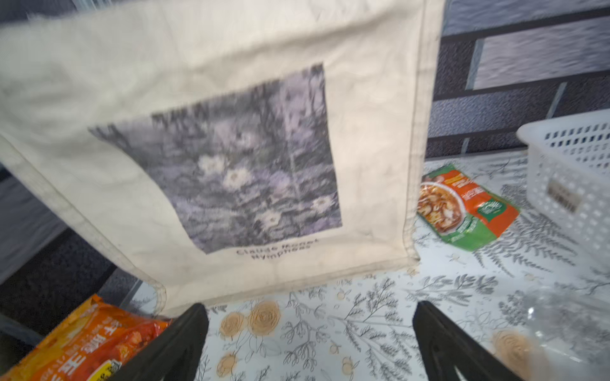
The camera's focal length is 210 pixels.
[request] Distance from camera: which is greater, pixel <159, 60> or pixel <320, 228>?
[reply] Pixel <320, 228>, I'd say.
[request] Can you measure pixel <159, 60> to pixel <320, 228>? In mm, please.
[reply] Around 196 mm.
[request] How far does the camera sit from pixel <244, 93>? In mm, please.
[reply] Roughly 140 mm.
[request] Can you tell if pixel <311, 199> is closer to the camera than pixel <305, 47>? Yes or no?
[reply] no
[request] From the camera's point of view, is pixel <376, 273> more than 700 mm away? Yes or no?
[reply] no
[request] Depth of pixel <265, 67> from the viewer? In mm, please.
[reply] Roughly 134 mm from the viewpoint.
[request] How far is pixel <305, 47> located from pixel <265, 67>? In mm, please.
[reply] It comes to 28 mm.
